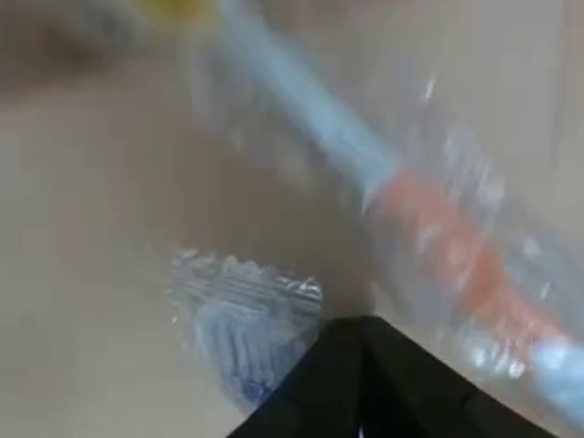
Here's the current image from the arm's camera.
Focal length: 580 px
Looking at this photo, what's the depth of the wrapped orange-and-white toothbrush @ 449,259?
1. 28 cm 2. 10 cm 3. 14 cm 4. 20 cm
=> 2. 10 cm
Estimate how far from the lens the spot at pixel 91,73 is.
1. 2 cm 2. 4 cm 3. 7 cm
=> 3. 7 cm
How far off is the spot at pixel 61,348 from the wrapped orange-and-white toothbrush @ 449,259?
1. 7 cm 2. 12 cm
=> 1. 7 cm
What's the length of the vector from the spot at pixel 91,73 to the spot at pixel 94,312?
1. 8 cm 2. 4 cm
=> 2. 4 cm
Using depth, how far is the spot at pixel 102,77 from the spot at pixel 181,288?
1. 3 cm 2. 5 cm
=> 1. 3 cm
